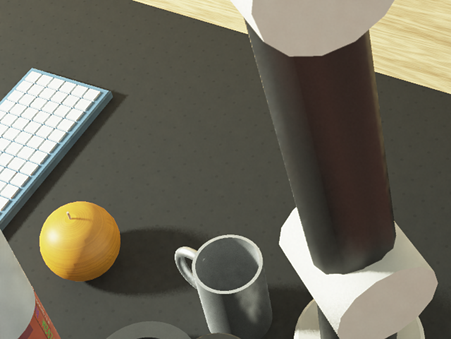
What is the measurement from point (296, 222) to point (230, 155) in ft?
1.04

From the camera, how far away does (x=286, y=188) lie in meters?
0.95

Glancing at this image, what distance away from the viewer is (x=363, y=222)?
23.44 inches

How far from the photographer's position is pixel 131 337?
0.82 meters

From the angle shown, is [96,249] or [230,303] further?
[96,249]

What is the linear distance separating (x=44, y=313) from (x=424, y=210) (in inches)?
16.36

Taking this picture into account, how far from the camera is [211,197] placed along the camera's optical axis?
0.96m

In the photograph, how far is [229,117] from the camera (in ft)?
3.41

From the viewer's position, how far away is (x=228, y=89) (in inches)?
42.23

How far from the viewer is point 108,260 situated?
874 millimetres

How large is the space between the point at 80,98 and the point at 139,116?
8.1 centimetres

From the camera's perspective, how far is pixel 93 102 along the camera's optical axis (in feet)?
3.51

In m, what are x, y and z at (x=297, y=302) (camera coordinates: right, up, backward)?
(0.072, -0.134, -0.853)

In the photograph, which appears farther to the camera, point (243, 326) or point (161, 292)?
point (161, 292)

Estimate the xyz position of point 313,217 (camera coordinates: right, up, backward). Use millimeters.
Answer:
(62, -33, -597)

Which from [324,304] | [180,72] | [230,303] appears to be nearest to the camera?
[324,304]

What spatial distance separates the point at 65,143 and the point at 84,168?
4.1 centimetres
